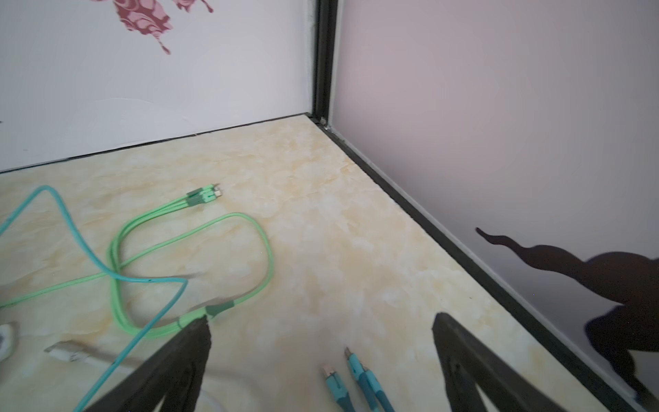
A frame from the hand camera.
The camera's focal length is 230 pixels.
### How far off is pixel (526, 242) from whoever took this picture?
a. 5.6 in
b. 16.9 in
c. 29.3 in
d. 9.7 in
d

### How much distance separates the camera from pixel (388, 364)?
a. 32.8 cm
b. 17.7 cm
b

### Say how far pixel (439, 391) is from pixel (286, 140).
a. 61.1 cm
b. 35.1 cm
b

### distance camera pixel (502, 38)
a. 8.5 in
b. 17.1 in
a

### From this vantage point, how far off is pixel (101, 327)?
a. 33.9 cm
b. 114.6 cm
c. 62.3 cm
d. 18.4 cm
d

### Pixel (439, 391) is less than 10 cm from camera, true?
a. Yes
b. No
b

